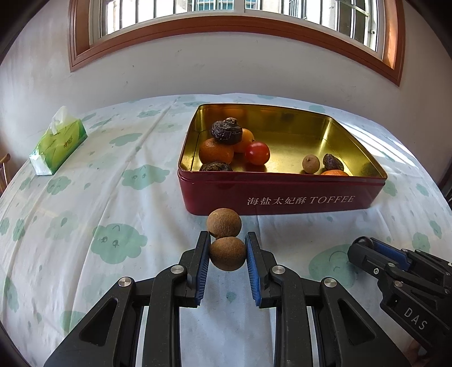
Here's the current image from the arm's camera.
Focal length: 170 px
I need the width of the tomato at column 256, row 152. Answer: Around 1.2 in, I'd say.
As seen in the photo, which lies farther from the camera: the tomato at column 256, row 152 or the small brown fruit at column 228, row 251? Answer: The tomato is farther.
For the log: distance between the small brown fruit at column 228, row 251 and the tomato at column 256, row 152? Answer: Roughly 5.3 in in a straight line.
